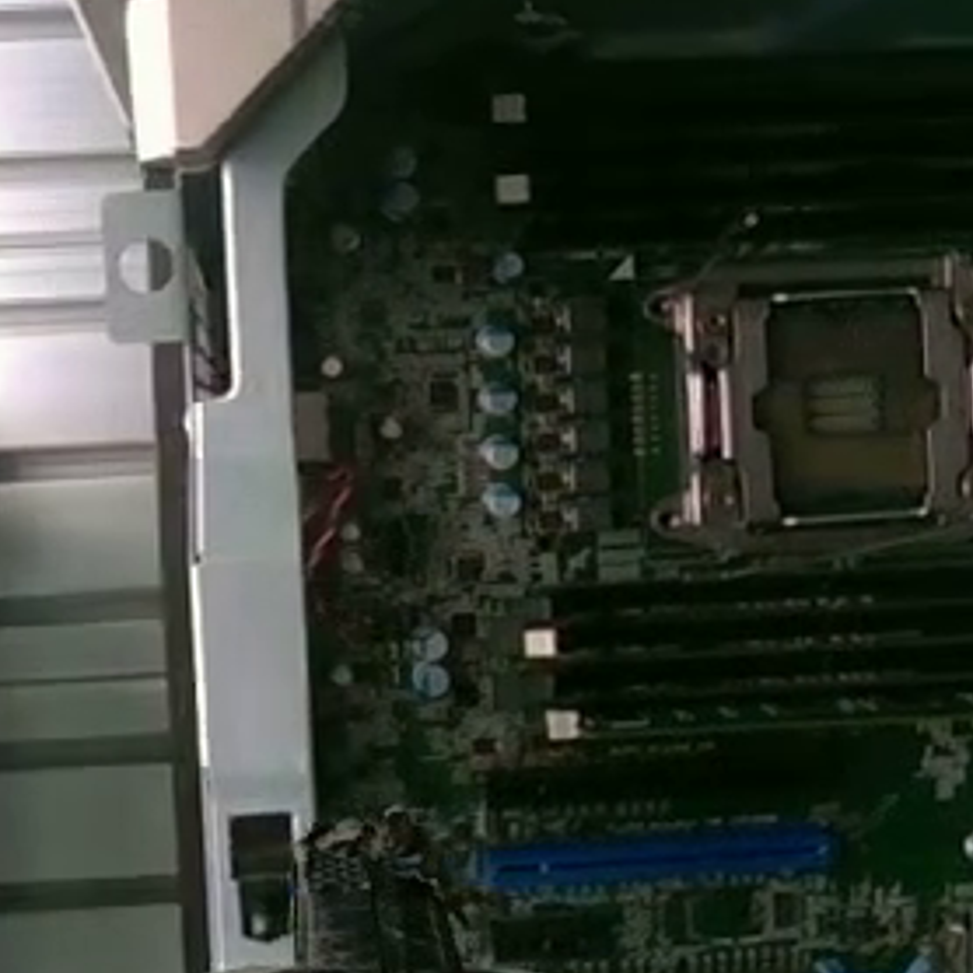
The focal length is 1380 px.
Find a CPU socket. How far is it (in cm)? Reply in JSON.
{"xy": [841, 379], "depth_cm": 35.9}
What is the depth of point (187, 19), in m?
0.21
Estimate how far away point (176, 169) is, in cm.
22.1
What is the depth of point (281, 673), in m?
0.21
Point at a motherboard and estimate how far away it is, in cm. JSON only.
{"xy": [824, 456], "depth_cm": 35.9}
